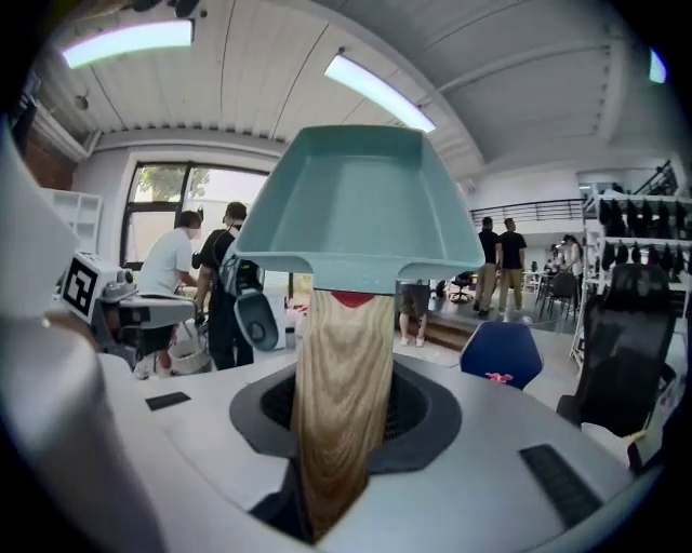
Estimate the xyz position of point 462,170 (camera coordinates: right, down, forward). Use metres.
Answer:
(1.873, -1.690, 2.103)

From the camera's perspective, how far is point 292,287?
2.65 m

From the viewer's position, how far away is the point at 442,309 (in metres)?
3.14

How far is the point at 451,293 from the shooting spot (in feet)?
13.31

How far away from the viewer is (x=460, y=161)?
2.09 metres

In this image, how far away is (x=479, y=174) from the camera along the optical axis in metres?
1.97

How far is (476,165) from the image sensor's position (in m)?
1.90

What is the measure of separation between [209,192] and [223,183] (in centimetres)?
26.1

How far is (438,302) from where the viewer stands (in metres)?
3.65

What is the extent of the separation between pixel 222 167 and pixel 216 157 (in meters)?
0.24

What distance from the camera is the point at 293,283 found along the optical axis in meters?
2.69

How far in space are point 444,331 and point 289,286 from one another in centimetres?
259.7

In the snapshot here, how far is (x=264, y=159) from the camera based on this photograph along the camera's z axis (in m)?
1.98

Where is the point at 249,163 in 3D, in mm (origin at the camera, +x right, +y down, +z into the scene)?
(-1503, -1671, 2005)

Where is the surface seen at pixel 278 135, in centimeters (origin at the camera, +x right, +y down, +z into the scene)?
(-98.4, -195.4, 181.8)
